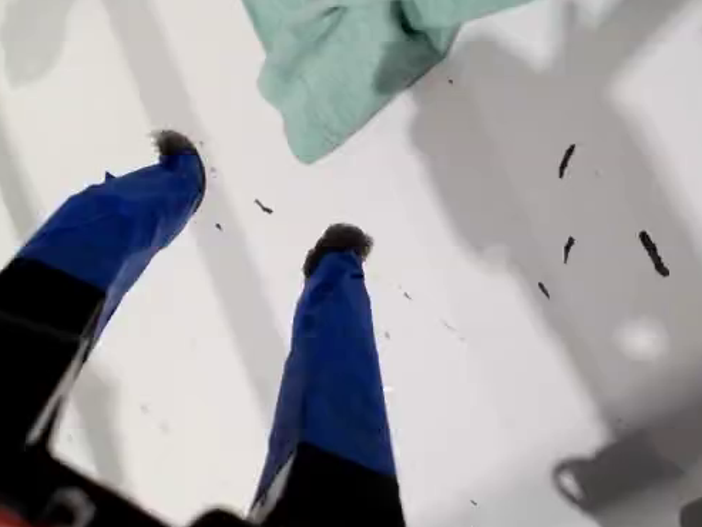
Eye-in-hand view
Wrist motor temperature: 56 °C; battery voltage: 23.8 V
Question: What's the depth to the spot at pixel column 510, row 117?
Answer: 24.6cm.

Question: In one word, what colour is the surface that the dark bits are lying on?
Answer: White

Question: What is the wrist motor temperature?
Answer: The wrist motor temperature is 56 °C.

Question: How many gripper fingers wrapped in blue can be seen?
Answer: Two fingers

Question: What's the distance from my viewpoint to the spot at pixel column 217, row 487?
Answer: 37.1cm.

Question: How far away from the viewer does the spot at pixel column 42, row 177 sit?
Answer: 39.0cm.

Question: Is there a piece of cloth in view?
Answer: Yes, there is a piece of cloth at the top of the photo.

Question: Tell me the distance between the camera and the spot located at column 380, row 22.
Answer: 25.1cm.

